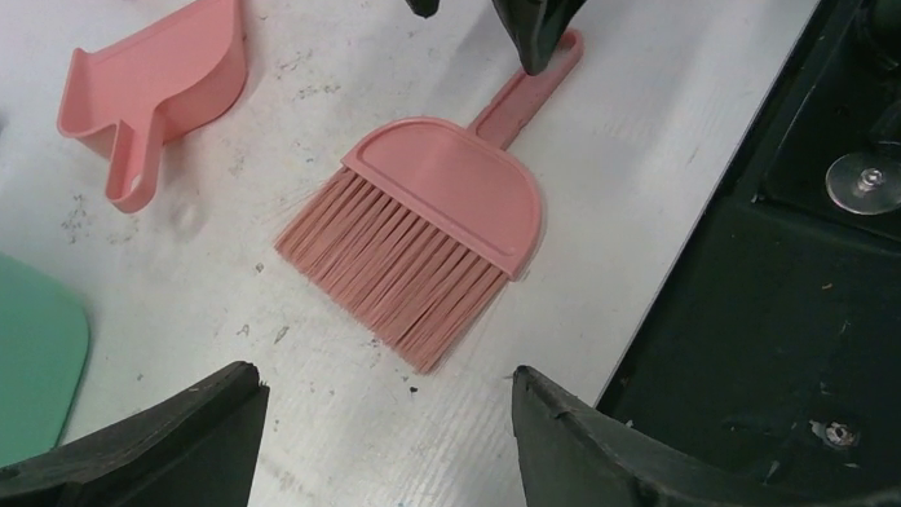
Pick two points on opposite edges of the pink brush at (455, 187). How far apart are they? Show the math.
Physical size ≈ 19.1 cm
Edges: (350, 312), (581, 39)
Size in pixels = sqrt((581 - 350)^2 + (312 - 39)^2) = 358 px
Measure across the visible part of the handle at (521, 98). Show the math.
Physical size ≈ 7.9 cm
Edges: (485, 140), (578, 32)
Size in pixels = sqrt((578 - 485)^2 + (140 - 32)^2) = 143 px
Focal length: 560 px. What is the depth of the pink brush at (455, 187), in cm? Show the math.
Depth = focal length * physical size / size in pixels = 560 * 19.1 / 358 = 29.9 cm
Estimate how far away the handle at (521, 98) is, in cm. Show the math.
Depth = focal length * physical size / size in pixels = 560 * 7.9 / 143 = 30.9 cm
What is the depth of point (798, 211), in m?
0.24
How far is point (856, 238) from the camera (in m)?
0.23
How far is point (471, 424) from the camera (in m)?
0.26
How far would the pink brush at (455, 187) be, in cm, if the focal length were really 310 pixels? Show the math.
Depth = focal length * physical size / size in pixels = 310 * 19.1 / 358 = 16.5 cm
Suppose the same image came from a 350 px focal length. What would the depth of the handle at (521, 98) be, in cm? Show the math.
Depth = focal length * physical size / size in pixels = 350 * 7.9 / 143 = 19.3 cm
